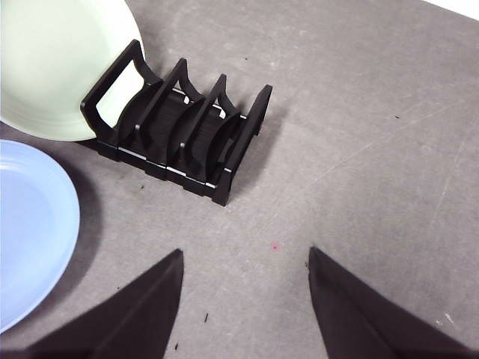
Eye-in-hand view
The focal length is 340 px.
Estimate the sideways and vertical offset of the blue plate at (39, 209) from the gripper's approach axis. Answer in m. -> left by 0.209 m / down by 0.081 m
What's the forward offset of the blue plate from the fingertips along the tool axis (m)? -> about 0.204 m
